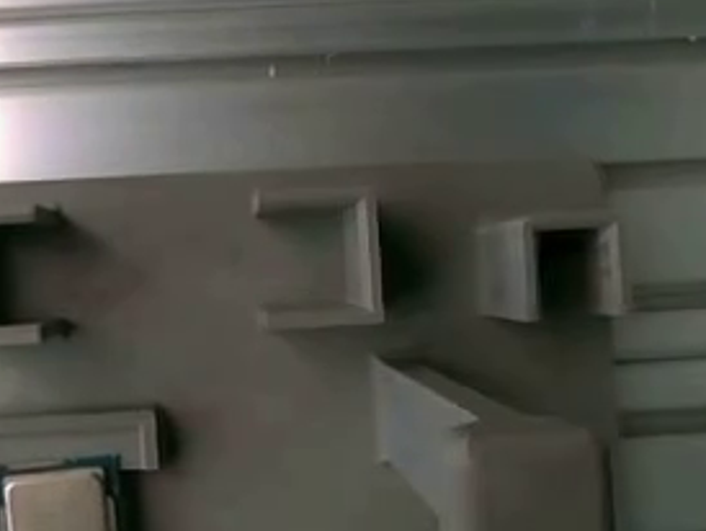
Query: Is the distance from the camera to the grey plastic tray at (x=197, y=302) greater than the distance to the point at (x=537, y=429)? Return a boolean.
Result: True
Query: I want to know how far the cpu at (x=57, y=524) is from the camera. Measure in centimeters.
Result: Roughly 29.5 centimeters
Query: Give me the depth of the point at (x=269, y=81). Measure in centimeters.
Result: Roughly 32.2 centimeters
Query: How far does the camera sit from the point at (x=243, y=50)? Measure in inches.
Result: Roughly 12.7 inches
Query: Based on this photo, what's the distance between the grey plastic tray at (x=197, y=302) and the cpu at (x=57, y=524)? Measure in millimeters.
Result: Roughly 78 millimeters
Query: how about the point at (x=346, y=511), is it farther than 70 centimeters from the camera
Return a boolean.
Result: False
